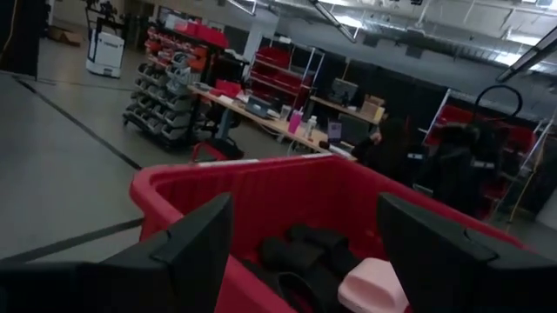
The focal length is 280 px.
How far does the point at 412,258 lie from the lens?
8.2cm

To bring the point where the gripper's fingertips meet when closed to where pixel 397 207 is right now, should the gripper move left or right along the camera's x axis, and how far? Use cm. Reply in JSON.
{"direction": "right", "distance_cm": 2.7}

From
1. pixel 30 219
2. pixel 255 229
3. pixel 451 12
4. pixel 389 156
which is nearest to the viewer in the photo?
pixel 255 229

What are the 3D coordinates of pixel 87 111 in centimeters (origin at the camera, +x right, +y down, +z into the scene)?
(-231.5, -57.1, 335.2)

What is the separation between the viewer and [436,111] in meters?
4.419

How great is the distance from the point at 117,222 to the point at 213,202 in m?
1.999

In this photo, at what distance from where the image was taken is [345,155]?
7.122 ft

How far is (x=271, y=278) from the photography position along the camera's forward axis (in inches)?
16.87

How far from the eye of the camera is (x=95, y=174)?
2175 millimetres

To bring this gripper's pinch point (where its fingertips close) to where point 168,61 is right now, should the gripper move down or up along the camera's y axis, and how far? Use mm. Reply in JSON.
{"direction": "up", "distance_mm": 1088}

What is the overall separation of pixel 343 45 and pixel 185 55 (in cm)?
331.2

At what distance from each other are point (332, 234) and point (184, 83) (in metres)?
2.682

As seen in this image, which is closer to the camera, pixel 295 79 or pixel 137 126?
pixel 137 126

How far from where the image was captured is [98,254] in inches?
58.60

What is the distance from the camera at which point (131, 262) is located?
5.7 cm

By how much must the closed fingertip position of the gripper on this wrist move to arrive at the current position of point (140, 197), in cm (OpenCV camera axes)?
(-14.5, 1.8, 16.0)

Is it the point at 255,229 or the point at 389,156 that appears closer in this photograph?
the point at 255,229

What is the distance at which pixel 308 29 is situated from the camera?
5.380 metres

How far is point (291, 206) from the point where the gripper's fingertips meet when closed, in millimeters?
527

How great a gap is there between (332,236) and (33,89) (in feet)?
14.294

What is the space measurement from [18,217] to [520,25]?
17.889 feet

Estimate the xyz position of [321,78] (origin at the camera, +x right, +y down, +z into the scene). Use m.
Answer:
(0.773, -1.511, 5.279)

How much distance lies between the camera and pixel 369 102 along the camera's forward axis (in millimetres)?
4945

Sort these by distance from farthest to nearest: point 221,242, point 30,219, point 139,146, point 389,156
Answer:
point 139,146 → point 389,156 → point 30,219 → point 221,242

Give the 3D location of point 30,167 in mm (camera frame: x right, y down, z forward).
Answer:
(-1764, 57, 1964)

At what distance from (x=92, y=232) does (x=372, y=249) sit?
1619 mm

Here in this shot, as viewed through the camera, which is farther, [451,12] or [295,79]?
[295,79]
